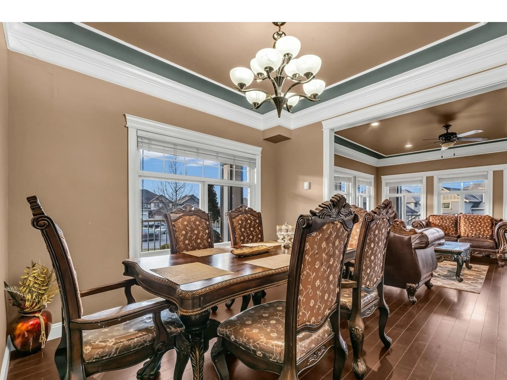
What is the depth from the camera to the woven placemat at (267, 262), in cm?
181.9
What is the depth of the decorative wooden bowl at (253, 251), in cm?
205.3
